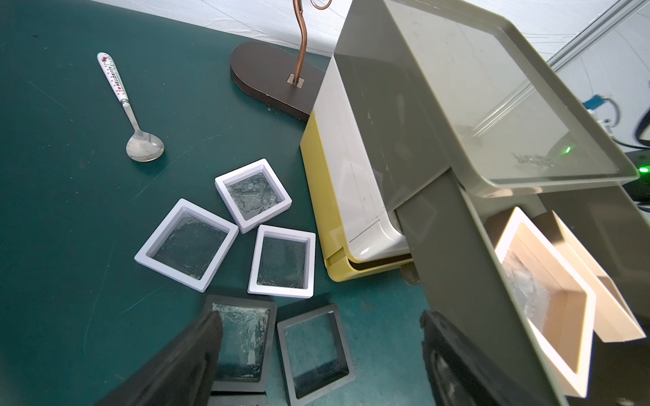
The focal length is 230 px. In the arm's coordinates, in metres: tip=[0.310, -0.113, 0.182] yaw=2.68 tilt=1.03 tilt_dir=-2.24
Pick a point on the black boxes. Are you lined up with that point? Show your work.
Black boxes: at (314, 355)
Where the gripper would land if lowered straight down: (270, 332)
Error right in the picture ≈ 0.049 m
Error up in the picture ≈ -0.019 m
Picture right, in the arm's axes = (cos(yaw), sin(yaw)) = (cos(2.68), sin(2.68)) = (-0.895, 0.445)
Picture up, in the arm's axes = (-sin(yaw), cos(yaw)) = (-0.445, -0.895)
Move = error right · picture right + error up · picture up = 0.049 · (-0.895, 0.445) + (-0.019) · (-0.445, -0.895) = (-0.035, 0.039) m
New position = tip + move = (0.310, -0.113) + (-0.035, 0.039) = (0.275, -0.074) m
Length of the move = √((-0.035)² + 0.039²) = 0.052 m
Lined up (within 0.02 m)? 0.052 ≥ 0.02, so no
